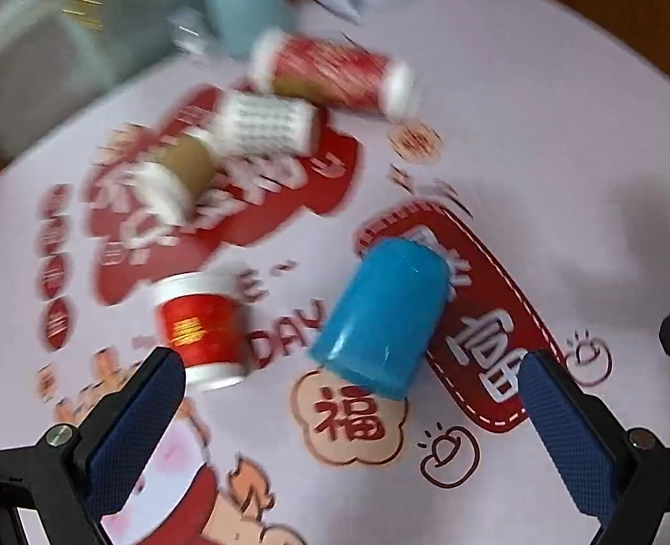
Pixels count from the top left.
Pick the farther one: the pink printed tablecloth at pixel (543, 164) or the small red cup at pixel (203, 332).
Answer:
the pink printed tablecloth
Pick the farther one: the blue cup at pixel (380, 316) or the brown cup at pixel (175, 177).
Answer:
the brown cup
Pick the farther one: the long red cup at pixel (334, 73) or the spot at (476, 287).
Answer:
the long red cup at pixel (334, 73)
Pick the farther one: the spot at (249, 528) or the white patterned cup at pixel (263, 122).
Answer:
the white patterned cup at pixel (263, 122)
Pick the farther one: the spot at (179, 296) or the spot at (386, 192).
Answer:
the spot at (386, 192)
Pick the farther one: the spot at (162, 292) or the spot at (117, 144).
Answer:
the spot at (117, 144)
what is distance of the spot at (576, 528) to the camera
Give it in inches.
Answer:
8.4 inches
